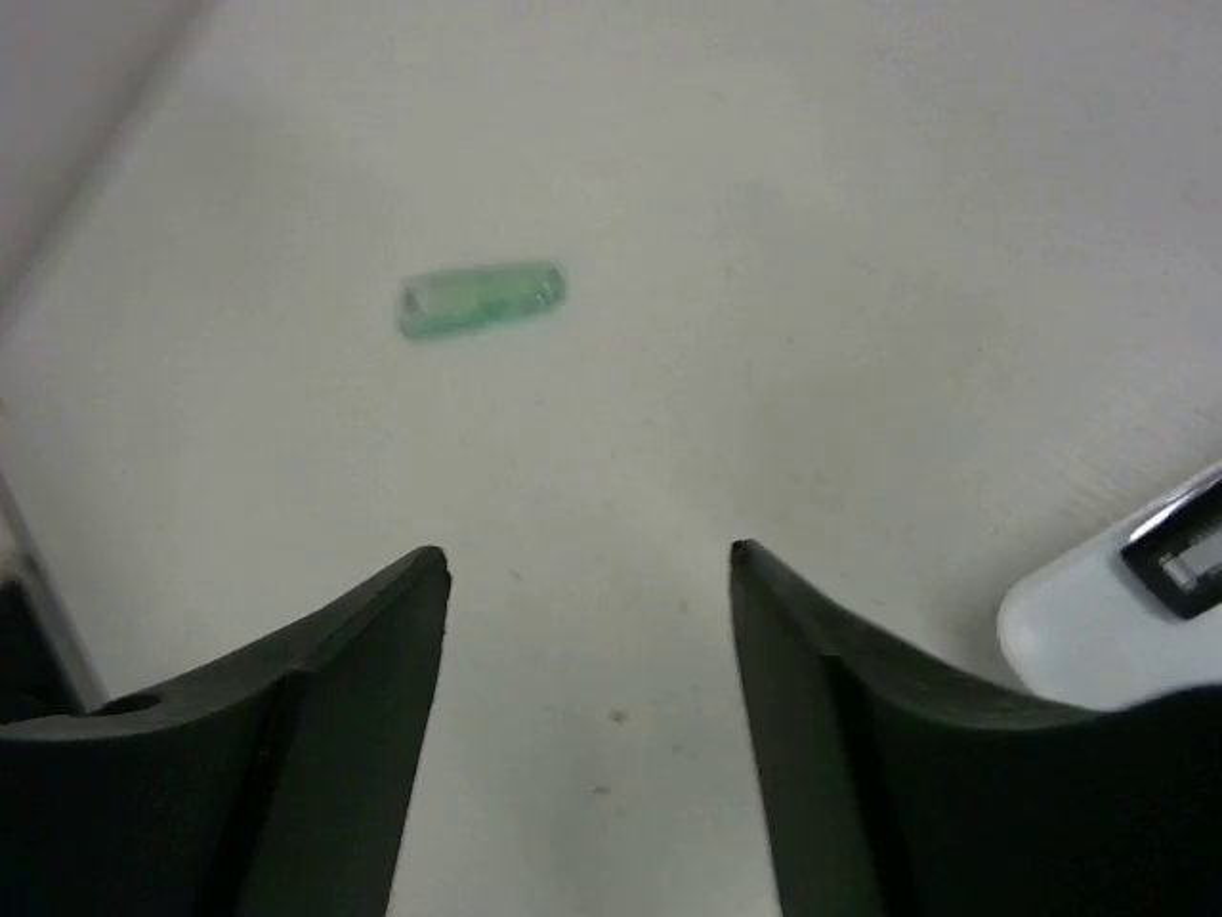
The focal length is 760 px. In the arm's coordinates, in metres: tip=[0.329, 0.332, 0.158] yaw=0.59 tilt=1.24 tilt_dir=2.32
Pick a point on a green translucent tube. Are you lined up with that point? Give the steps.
Green translucent tube: pixel (493, 295)
Going straight down, the gripper lands at: (757, 627)
Error right in the picture ≈ -0.108 m
Error up in the picture ≈ 0.153 m
Picture right, in the arm's axes = (cos(yaw), sin(yaw)) = (cos(0.59), sin(0.59)) = (0.831, 0.556)
Picture up, in the arm's axes = (-sin(yaw), cos(yaw)) = (-0.556, 0.831)
Move = error right · picture right + error up · picture up = -0.108 · (0.831, 0.556) + 0.153 · (-0.556, 0.831) = (-0.175, 0.067) m
New position = tip + move = (0.329, 0.332) + (-0.175, 0.067) = (0.154, 0.399) m
Length of the move = √((-0.175)² + 0.067²) = 0.187 m
Lined up (within 0.02 m)? 0.187 ≥ 0.02, so no
